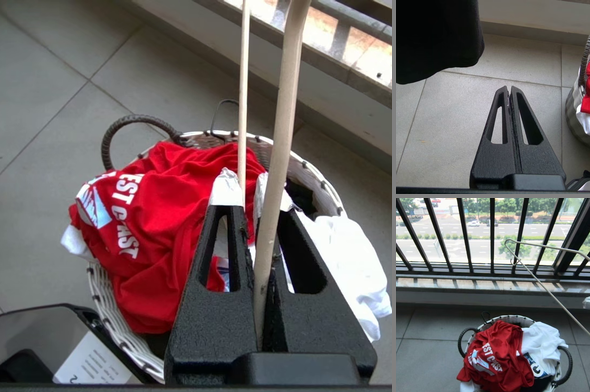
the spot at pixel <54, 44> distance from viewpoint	1135 millimeters
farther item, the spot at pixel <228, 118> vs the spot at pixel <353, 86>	the spot at pixel <228, 118>
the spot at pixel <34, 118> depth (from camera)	1065 millimeters
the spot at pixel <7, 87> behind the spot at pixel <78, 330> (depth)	564 millimeters
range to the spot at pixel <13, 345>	599 millimeters
